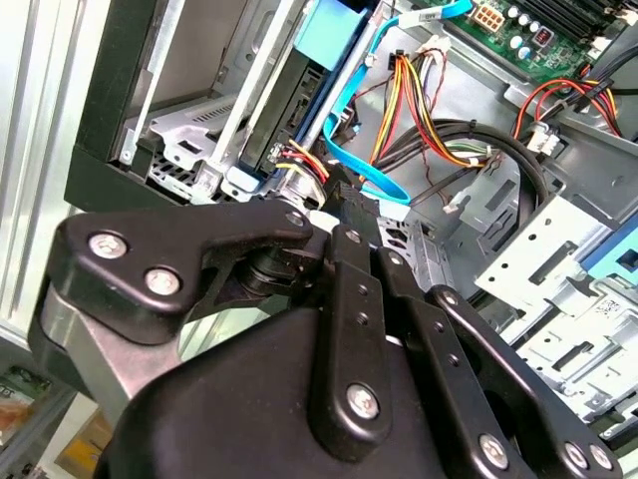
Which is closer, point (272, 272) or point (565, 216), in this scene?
point (272, 272)

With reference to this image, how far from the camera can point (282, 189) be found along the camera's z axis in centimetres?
21.5

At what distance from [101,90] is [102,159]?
3.5 centimetres

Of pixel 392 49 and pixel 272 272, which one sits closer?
pixel 272 272

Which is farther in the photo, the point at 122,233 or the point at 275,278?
the point at 275,278

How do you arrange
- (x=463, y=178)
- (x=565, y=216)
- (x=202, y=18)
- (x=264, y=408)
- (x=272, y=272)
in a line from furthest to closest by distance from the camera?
1. (x=463, y=178)
2. (x=202, y=18)
3. (x=565, y=216)
4. (x=272, y=272)
5. (x=264, y=408)

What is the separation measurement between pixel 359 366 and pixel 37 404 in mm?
2190

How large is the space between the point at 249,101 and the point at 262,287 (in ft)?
0.41

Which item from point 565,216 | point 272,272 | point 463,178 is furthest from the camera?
point 463,178

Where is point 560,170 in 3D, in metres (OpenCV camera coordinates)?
(0.161, -0.044, 0.259)

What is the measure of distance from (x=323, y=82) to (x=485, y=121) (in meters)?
0.19

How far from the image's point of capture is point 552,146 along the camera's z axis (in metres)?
0.27

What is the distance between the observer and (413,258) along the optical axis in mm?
305

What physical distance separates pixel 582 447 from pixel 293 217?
8.7cm

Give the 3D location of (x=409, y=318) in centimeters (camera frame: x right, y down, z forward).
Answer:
(2.3, 2.0, 9.7)

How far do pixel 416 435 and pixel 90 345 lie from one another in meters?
0.06

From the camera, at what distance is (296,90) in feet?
0.64

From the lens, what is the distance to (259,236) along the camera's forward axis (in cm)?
10.0

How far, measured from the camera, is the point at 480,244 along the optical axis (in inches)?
11.93

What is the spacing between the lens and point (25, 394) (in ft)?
5.65

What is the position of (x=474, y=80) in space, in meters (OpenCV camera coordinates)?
(0.125, -0.125, 0.313)

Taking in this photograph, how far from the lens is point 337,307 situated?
0.08 m

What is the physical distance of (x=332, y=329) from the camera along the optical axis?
0.08 meters
